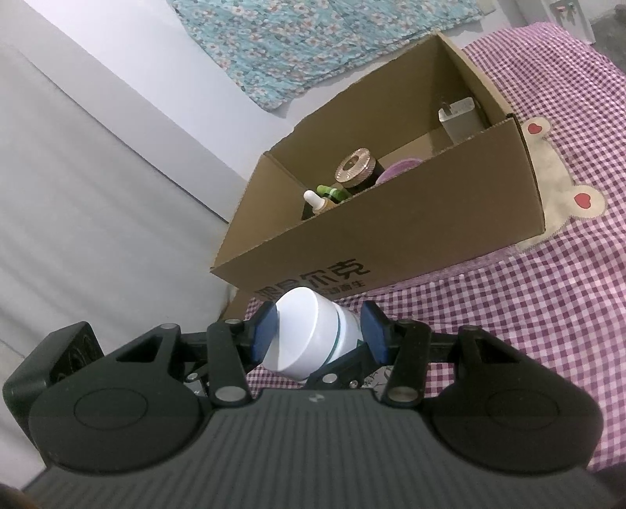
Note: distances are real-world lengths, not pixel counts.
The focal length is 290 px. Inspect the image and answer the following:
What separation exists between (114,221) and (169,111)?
513mm

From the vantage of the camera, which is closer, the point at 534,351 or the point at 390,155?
the point at 534,351

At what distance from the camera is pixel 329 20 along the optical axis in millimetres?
1104

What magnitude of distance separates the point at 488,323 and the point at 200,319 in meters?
1.29

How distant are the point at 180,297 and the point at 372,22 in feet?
5.10

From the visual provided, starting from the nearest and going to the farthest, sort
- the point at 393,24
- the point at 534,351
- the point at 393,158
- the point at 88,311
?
the point at 534,351 < the point at 393,158 < the point at 88,311 < the point at 393,24

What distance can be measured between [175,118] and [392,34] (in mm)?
1064

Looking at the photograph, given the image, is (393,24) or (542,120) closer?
(542,120)

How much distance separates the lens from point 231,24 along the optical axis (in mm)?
1140

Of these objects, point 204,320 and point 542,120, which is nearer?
point 542,120

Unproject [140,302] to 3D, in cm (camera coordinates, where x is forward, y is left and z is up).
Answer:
(105.1, 74.3, -23.2)

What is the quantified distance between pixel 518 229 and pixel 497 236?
0.02 meters

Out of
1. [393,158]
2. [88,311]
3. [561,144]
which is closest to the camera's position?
[561,144]

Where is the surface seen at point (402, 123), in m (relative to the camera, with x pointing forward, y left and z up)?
(0.374, -0.116, 0.171)

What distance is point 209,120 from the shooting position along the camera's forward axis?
115.8 centimetres

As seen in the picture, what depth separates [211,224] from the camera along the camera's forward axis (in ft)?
4.50

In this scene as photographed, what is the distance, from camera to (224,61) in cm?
129.7

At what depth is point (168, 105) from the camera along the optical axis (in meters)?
1.01

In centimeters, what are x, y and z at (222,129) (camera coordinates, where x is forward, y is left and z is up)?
(120.1, 43.2, 52.5)

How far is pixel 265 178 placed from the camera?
47.0 centimetres

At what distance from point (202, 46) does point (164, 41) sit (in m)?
0.24

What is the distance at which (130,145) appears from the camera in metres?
1.09

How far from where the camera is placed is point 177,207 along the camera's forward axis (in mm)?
1254
